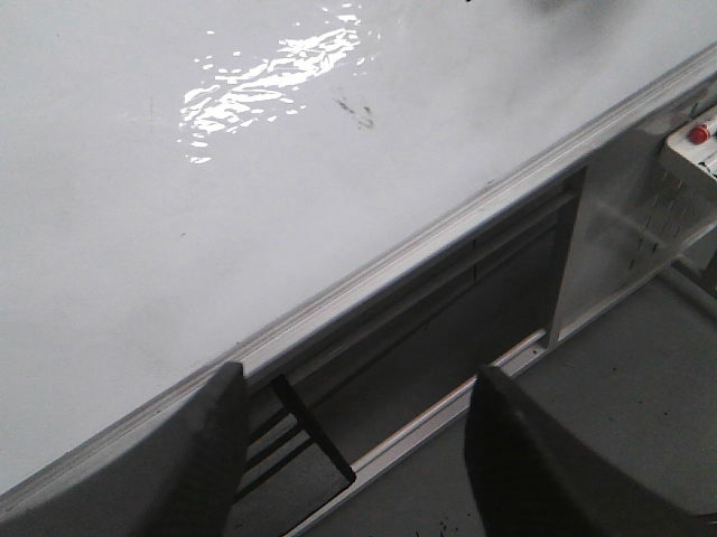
how far is point x=178, y=260 from point x=304, y=197 in real life
Measure in inches. Number only.
=> 2.9
Estimate the real-world distance between point x=11, y=33 and point x=457, y=218. Measure in inches. Number only.
=> 9.4
the depth at point x=212, y=44 (inches)? Number only.
=> 10.6
Looking at this photo, is point x=276, y=405 or point x=178, y=260 farther from where the picture was taken?
=> point x=276, y=405
Which one is closer up, point x=457, y=218 or point x=11, y=33?
=> point x=11, y=33
